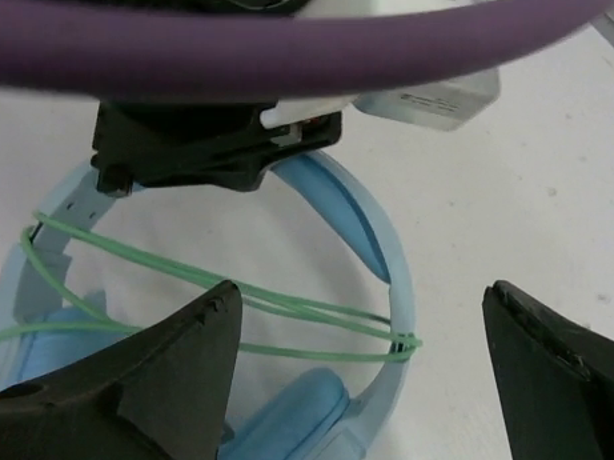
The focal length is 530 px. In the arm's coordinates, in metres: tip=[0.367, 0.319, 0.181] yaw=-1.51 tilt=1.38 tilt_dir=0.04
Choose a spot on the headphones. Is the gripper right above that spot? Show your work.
Headphones: pixel (337, 423)
Spot straight below the gripper: (340, 379)
Offset right in the picture ~ -0.001 m
Offset up in the picture ~ -0.019 m
Picture right, in the arm's axes = (cos(yaw), sin(yaw)) = (cos(-1.51), sin(-1.51)) = (0.061, -0.998)
Picture up, in the arm's axes = (-sin(yaw), cos(yaw)) = (0.998, 0.061)
Move = offset right * picture right + offset up * picture up = -0.001 * (0.061, -0.998) + (-0.019) * (0.998, 0.061) = (-0.019, 0.000) m
New position = tip + move = (0.367, 0.319) + (-0.019, 0.000) = (0.348, 0.319) m
Length of the move = sqrt((-0.019)**2 + 0.000**2) = 0.019 m
Lined up (within 0.02 m)? 0.019 < 0.02, so yes
